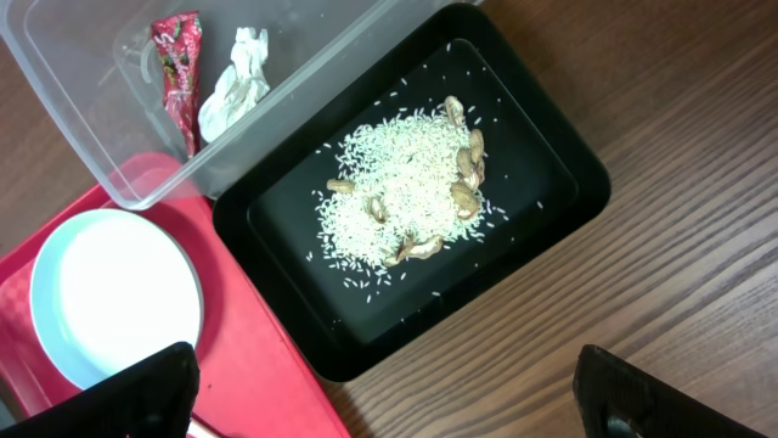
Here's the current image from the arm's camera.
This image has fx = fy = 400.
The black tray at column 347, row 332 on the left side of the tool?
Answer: Yes
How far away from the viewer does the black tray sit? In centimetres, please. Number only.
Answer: 35.3
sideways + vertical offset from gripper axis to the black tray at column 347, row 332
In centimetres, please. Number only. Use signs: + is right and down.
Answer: (-3.6, 16.8)
